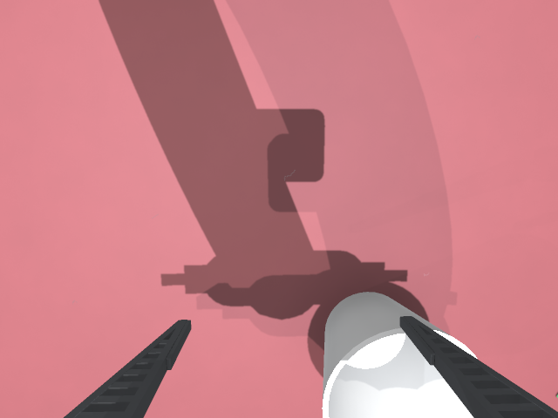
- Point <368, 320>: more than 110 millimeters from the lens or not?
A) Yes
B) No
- A)
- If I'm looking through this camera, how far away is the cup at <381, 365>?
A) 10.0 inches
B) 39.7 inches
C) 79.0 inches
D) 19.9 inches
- A)
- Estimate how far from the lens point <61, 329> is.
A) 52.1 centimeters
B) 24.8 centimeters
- B)
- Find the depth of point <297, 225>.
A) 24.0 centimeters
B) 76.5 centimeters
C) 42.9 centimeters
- A)
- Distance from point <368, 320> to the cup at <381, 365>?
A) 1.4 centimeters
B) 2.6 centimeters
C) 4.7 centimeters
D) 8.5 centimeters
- D)
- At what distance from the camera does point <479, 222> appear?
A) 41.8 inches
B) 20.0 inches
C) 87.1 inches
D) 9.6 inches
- D)
